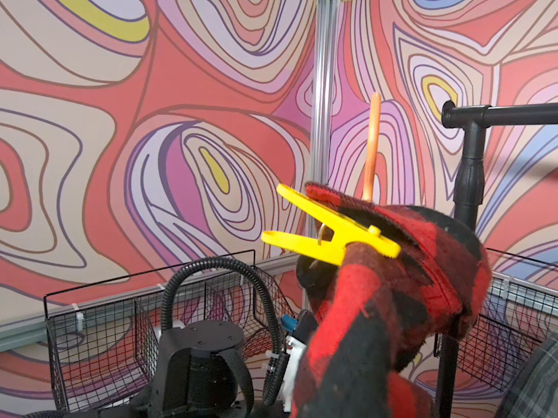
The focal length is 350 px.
Determine the distance from the spot at pixel x=499, y=5 to the spot at pixel x=67, y=20. [cm] Tell me briefly.
Answer:
I get 66.6 cm.
how far past the spot at pixel x=234, y=401 is the spot at pixel x=497, y=372, depth-wise
[cm] Tell me briefly.
Answer:
It's 24.8 cm farther away.
Quick one: the spot at pixel x=301, y=48 nearer the lens than the spot at pixel x=443, y=132? Reply YES or NO.
Answer:
NO
How far apart are the spot at pixel x=497, y=372 and the spot at pixel x=47, y=258 in real space, point to point in cm? Tell me briefly.
Answer:
Roughly 76.9 cm.
how far away is the spot at pixel x=67, y=20 from the camera in this shot
[cm] Tell me briefly.
Answer:
The camera is 56.9 cm from the spot at pixel x=67, y=20.
Depth to the spot at pixel x=47, y=258, please. [cm] Tell me briefly.
Answer:
Roughly 60.0 cm from the viewpoint.
Give me the depth of the spot at pixel x=499, y=5. [cm] Tell me briefly.
Answer:
I'd estimate 53.0 cm.
